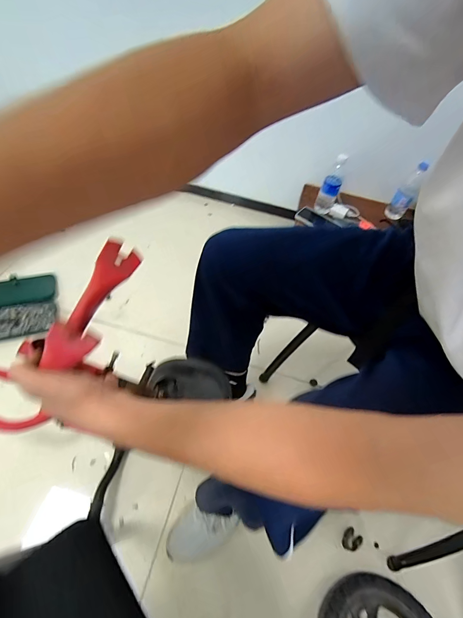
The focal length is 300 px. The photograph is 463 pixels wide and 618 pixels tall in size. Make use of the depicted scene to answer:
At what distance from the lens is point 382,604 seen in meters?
0.601

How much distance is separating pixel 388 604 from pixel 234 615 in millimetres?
312

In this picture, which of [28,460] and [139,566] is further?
[28,460]

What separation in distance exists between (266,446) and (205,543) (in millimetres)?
548

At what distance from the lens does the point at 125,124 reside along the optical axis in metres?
0.171

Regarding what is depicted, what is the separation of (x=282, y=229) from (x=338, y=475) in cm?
37.4

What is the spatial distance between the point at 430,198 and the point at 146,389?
1.443 feet

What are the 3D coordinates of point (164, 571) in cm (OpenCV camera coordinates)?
(-13.5, 52.8, 60.1)

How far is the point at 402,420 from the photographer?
233 mm

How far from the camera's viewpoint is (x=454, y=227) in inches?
8.72

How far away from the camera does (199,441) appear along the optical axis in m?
0.249

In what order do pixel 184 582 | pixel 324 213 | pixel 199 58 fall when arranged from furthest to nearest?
pixel 324 213 → pixel 184 582 → pixel 199 58

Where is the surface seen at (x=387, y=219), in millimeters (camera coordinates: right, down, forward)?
(605, -347, 1155)

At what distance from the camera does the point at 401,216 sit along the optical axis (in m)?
1.141

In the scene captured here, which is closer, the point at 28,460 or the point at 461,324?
the point at 461,324

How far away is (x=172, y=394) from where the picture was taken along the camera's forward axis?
500mm

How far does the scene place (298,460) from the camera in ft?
0.744

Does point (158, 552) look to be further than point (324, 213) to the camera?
No

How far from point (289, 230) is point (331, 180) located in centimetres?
68.1

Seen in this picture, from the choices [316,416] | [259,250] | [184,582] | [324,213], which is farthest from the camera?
[324,213]

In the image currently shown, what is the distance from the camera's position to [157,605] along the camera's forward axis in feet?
1.854

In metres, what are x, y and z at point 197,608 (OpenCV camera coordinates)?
(-0.067, 0.586, 0.586)

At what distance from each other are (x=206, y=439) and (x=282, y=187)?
1.170 metres
